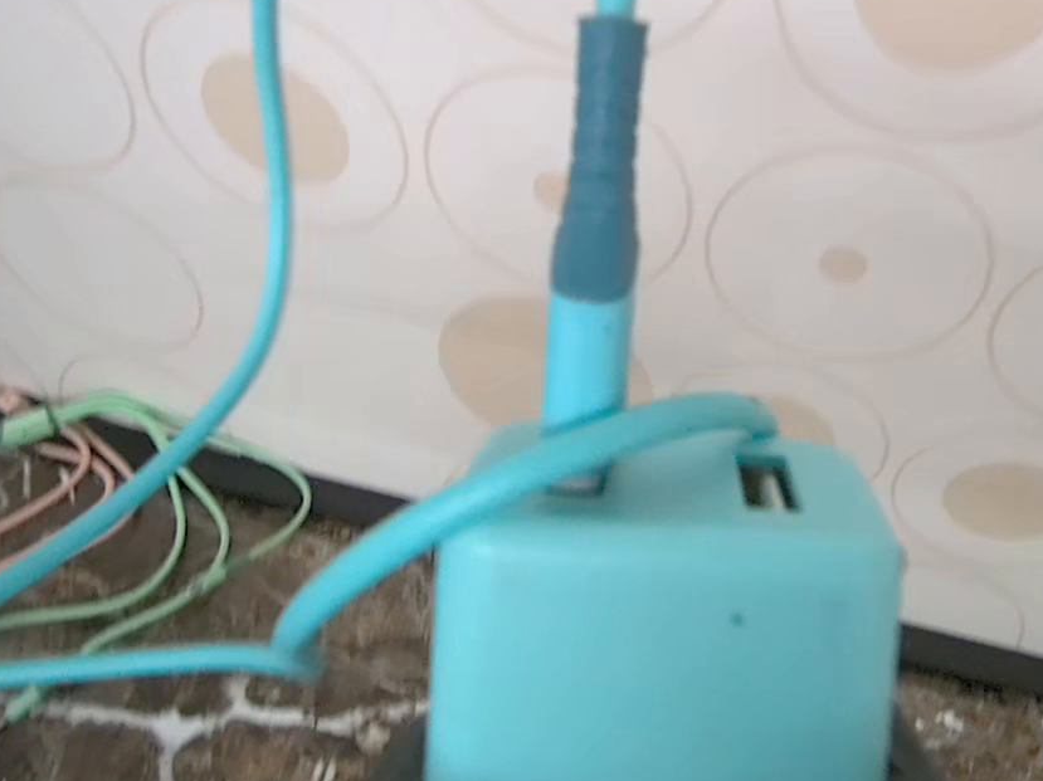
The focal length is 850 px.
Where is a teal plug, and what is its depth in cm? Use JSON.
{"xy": [664, 623], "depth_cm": 6.9}
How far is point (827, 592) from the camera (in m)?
0.07
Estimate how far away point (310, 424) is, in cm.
46.2
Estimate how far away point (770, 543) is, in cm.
6.9
